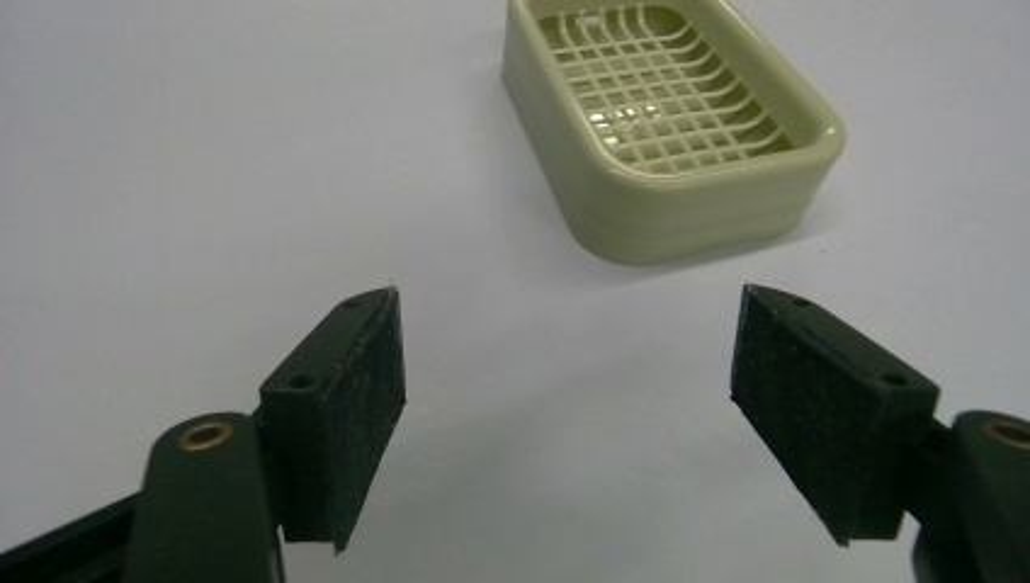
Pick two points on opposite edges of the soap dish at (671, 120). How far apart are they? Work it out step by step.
Real size ≈ 10.3 cm
Opposite edges: (525, 133), (844, 133)
Size in pixels = 844 - 525 = 319 px
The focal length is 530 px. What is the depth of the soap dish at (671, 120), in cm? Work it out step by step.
Distance = focal length · real size / size in pixels = 530 · 10.3 / 319 = 17.1 cm
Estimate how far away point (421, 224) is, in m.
0.176
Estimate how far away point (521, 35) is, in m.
0.190
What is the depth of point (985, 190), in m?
0.195
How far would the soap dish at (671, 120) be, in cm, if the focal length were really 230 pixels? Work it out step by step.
Distance = focal length · real size / size in pixels = 230 · 10.3 / 319 = 7.4 cm
